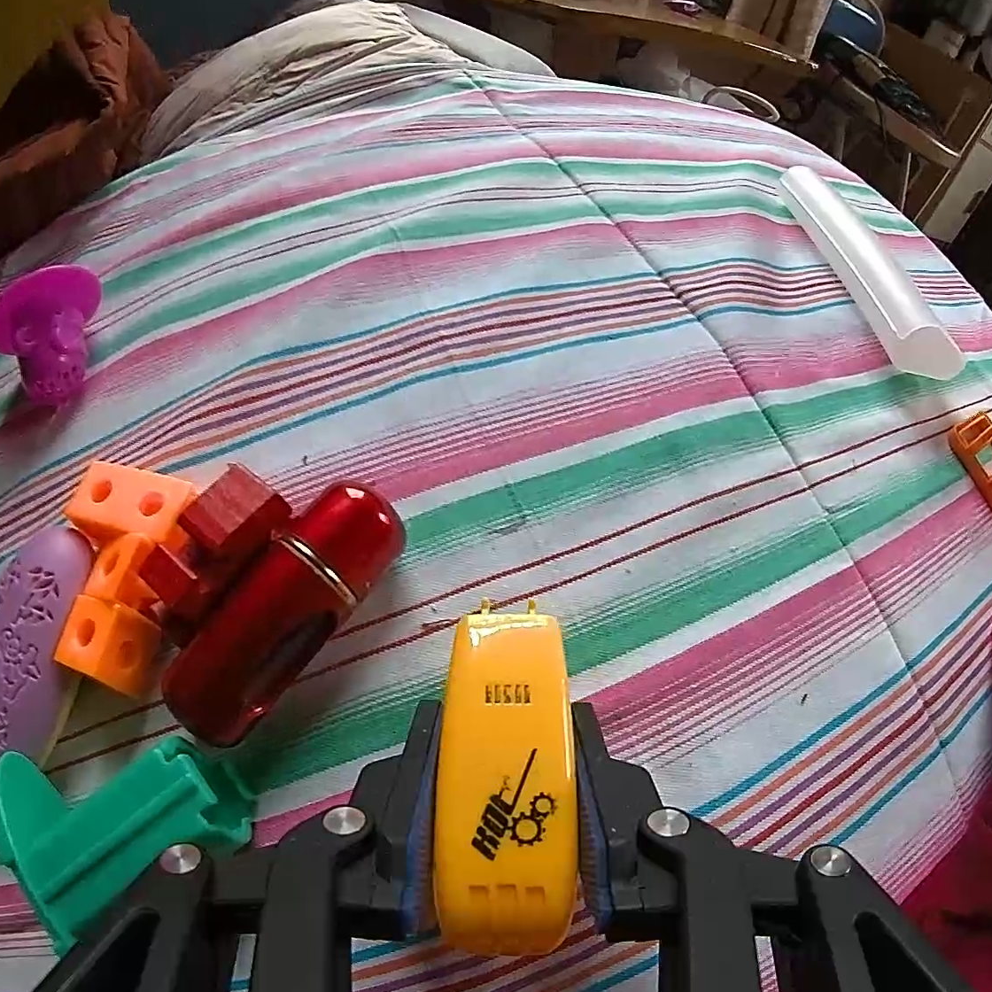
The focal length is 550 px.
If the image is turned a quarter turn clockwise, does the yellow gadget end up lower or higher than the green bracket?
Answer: lower
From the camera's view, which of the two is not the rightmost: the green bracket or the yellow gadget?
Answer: the green bracket
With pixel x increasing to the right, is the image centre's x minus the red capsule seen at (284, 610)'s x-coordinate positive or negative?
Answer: positive
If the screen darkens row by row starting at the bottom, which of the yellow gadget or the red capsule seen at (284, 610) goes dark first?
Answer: the yellow gadget
